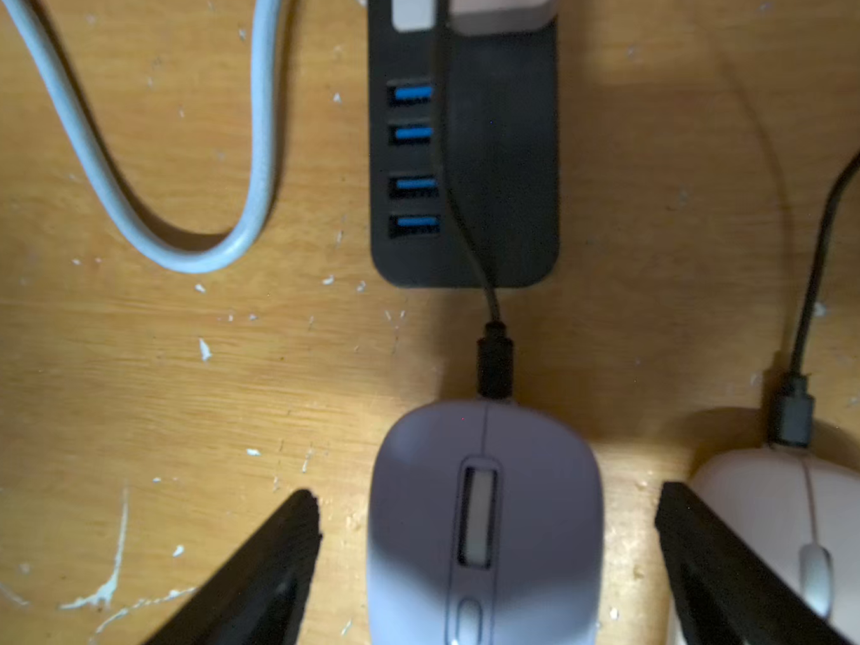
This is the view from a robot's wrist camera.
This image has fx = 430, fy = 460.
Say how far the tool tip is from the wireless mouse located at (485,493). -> I'd put it at 3 millimetres.
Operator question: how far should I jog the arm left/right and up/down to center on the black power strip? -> Adjust 5 millimetres right and 64 millimetres up.
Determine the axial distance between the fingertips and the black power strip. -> Roughly 38 millimetres.
